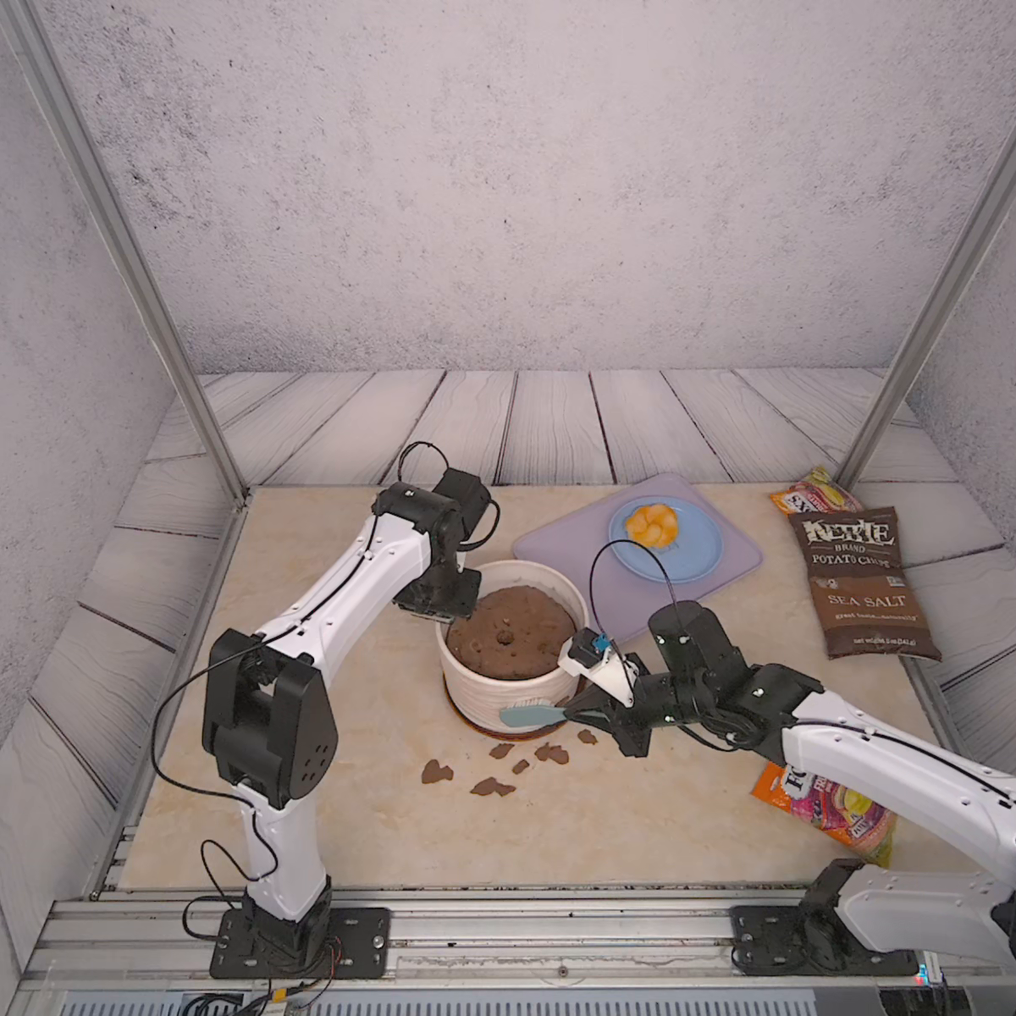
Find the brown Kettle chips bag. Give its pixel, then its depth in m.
(851, 557), 1.073 m
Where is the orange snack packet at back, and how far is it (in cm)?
(816, 492), 118.0 cm
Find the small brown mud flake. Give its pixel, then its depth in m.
(488, 785), 0.870 m
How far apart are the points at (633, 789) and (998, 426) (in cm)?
70.8
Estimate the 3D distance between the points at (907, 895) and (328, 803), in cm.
66.4
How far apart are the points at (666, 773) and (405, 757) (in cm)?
36.4
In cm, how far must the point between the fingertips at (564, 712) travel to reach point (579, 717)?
2.2
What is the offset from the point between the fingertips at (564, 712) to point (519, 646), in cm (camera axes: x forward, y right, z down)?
11.1, -5.2, -6.0
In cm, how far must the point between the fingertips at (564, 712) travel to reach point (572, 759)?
16.1
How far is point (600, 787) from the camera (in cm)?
86.9
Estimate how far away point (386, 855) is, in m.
0.820
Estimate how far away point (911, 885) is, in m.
0.573
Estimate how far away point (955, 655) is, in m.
0.974
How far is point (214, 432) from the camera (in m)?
1.146
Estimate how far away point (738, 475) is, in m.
1.264
